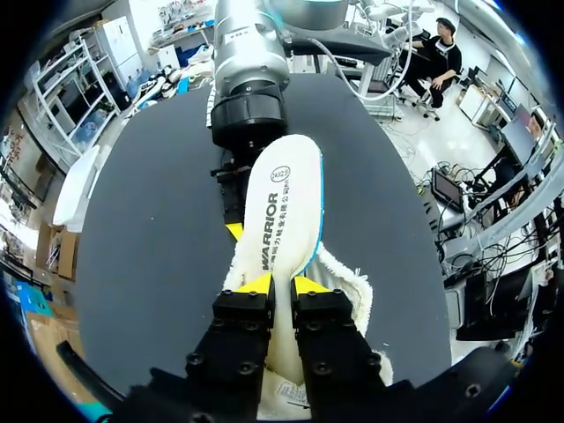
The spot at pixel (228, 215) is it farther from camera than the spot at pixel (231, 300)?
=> yes
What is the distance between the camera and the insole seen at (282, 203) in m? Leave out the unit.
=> 0.117
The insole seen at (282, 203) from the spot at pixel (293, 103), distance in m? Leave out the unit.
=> 0.321
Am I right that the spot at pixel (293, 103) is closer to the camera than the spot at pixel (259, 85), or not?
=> no
